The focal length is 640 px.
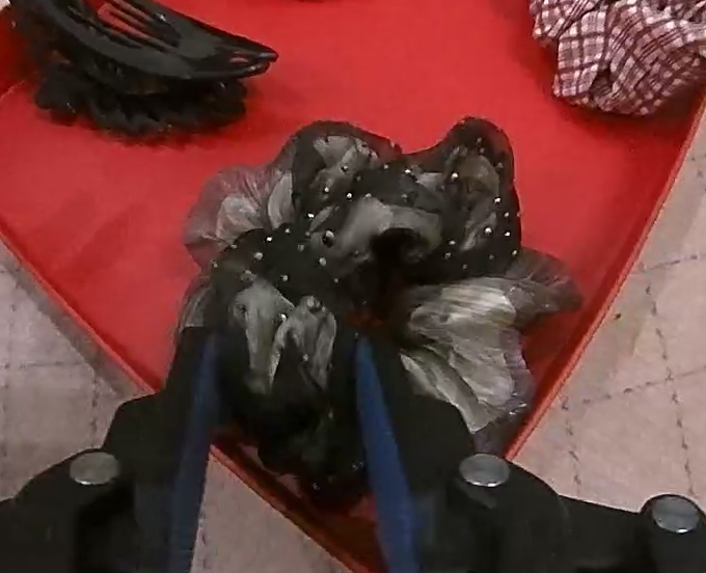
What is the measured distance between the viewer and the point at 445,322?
14.3 centimetres

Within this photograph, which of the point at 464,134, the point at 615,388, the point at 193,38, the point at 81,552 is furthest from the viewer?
the point at 193,38

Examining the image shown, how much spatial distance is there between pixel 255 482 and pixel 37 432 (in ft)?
0.285

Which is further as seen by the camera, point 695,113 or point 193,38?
point 193,38

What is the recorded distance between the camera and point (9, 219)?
20.2 centimetres

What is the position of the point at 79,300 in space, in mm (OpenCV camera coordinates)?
(-85, 6, 187)

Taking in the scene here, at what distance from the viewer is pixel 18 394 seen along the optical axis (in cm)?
18.1

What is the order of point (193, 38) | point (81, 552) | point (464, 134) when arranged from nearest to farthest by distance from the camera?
1. point (81, 552)
2. point (464, 134)
3. point (193, 38)

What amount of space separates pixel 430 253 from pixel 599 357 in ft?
0.222

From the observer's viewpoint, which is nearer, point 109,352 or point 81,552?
point 81,552

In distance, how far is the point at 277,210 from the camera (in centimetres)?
15.6

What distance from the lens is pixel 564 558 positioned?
2.77 inches

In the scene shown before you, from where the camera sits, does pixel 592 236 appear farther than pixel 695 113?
Yes

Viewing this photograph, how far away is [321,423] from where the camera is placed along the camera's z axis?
0.129 metres

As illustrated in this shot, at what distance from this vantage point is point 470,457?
0.291 ft

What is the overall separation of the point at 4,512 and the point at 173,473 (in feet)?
0.079

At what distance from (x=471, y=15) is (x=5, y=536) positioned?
0.223 meters

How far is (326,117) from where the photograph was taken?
209 mm

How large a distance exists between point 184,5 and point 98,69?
0.193 feet

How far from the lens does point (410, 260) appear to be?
0.473ft

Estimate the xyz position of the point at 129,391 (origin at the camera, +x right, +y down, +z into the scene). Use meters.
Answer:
(-0.064, 0.032, 0.177)

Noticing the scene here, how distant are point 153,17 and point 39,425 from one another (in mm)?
140

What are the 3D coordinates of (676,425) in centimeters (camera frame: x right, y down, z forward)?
(9.2, 4.2, 16.2)
